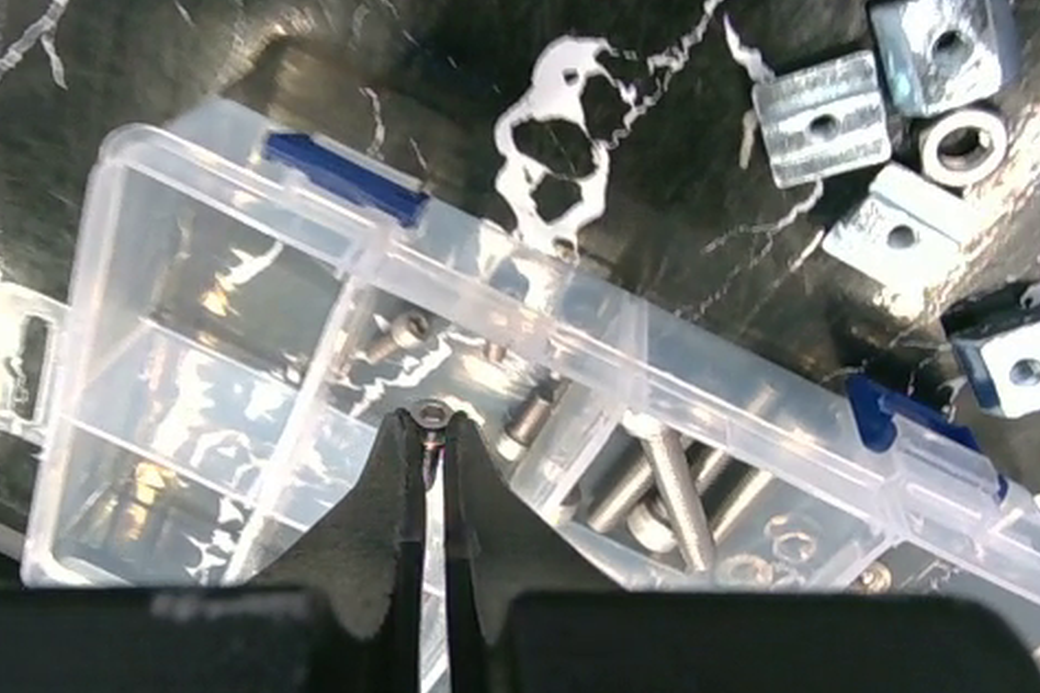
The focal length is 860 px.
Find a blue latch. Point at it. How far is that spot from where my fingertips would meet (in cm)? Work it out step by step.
Where the fingertips would meet: pixel (435, 435), depth ≈ 14.9 cm
Blue latch: pixel (297, 150), depth ≈ 13.6 cm
Forward = object depth - fingertip depth = 13.6 - 14.9 = -1.3 cm
Right of the fingertips ≈ -2.2 cm
Down from the fingertips ≈ -4.7 cm
Total distance = sqrt(forward^2 + right^2 + down^2) = sqrt((-1.3)^2 + (-2.2)^2 + (-4.7)^2) = 5.3 cm
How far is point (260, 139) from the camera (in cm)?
16.0
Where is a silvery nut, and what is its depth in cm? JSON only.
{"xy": [951, 49], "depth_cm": 13.7}
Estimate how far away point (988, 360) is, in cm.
16.2
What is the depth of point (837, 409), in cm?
16.8
